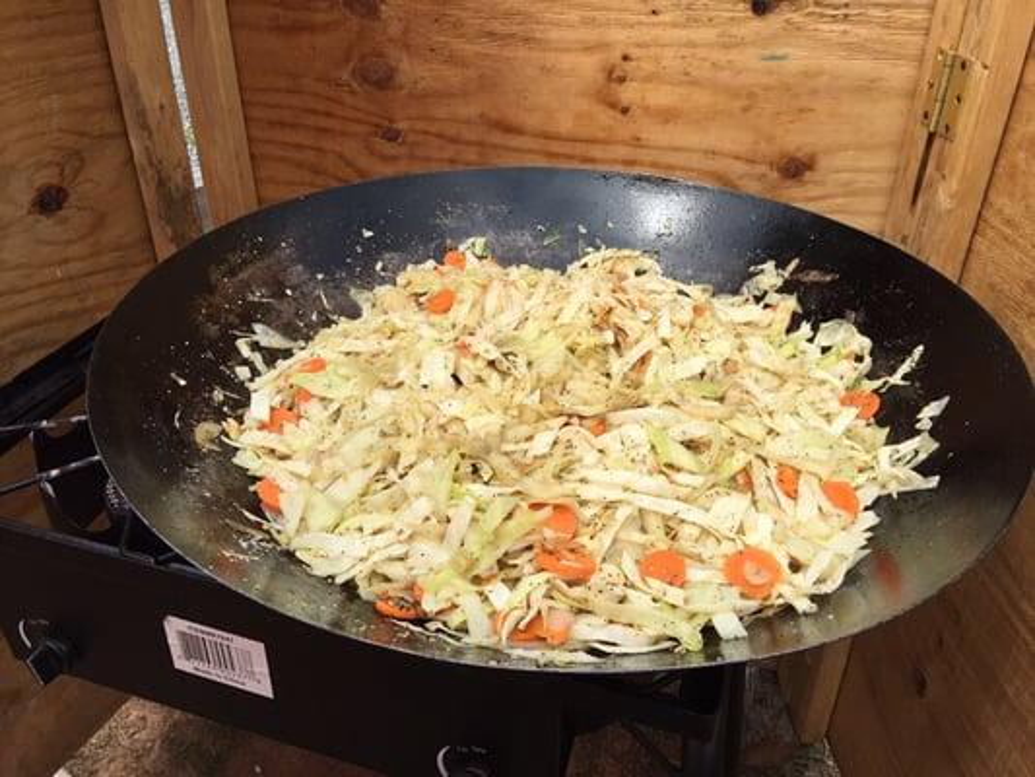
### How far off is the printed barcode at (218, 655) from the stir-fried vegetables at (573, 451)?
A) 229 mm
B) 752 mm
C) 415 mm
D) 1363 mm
A

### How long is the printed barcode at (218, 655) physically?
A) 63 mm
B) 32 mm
A

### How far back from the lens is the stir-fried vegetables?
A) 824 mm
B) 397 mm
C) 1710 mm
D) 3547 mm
A

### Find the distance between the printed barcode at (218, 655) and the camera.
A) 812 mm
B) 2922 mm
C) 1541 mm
A

